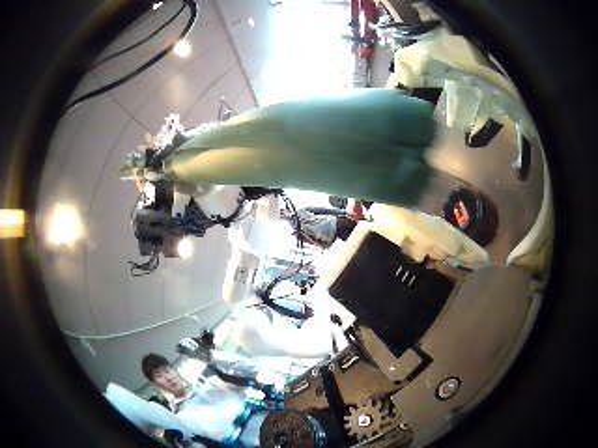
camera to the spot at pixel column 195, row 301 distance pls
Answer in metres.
1.92 m

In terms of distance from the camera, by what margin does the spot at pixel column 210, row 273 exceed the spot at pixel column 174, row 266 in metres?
0.76 m

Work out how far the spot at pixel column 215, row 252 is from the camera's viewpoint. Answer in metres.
2.40 m

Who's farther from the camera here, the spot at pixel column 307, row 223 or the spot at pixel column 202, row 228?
the spot at pixel column 307, row 223

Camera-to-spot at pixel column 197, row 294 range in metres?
1.97 m

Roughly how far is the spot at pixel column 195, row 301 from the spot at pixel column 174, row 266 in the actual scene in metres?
0.87 m

